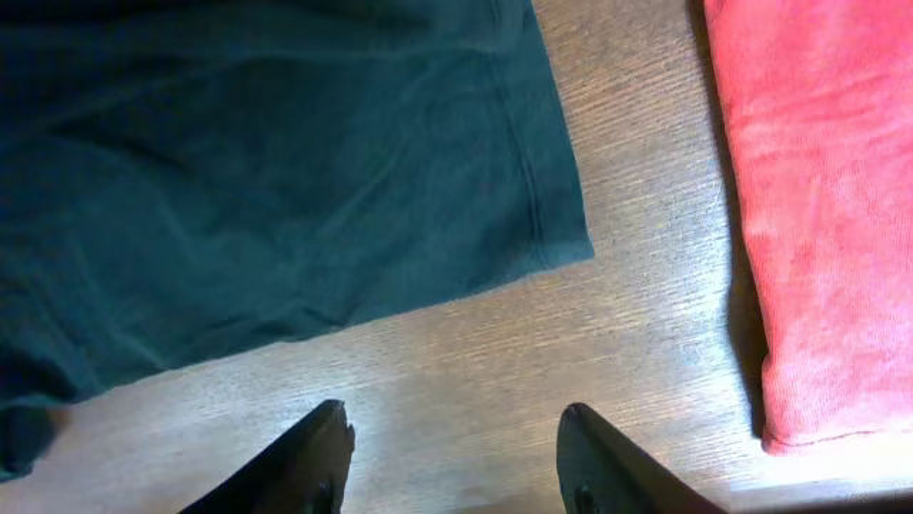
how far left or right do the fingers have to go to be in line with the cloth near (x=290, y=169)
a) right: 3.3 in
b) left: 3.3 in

b)

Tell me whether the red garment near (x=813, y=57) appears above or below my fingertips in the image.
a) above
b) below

a)

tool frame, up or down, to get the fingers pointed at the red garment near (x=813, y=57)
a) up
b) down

a)

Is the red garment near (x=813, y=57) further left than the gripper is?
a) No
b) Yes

a)

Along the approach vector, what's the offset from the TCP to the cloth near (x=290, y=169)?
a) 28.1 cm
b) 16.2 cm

b)

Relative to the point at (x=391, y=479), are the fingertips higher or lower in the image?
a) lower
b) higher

b)

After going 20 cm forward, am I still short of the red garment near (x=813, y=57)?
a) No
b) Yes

a)

